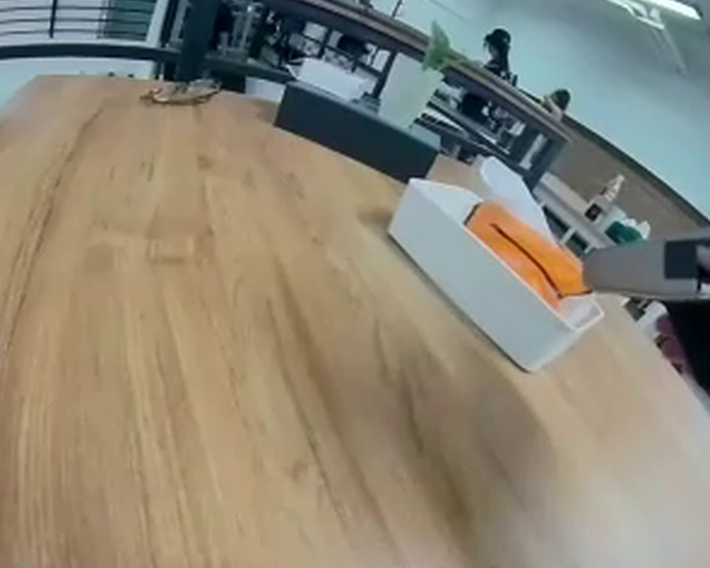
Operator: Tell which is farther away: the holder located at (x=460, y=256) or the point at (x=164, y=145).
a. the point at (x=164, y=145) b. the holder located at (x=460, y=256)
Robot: a. the point at (x=164, y=145)
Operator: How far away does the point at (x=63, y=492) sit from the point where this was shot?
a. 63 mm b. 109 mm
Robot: b. 109 mm
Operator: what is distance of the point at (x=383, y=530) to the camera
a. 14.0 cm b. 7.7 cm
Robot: a. 14.0 cm
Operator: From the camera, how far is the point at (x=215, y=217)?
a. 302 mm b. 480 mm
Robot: a. 302 mm
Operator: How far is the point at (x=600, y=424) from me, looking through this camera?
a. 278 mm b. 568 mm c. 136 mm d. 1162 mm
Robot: a. 278 mm
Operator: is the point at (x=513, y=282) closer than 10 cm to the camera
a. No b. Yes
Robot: a. No
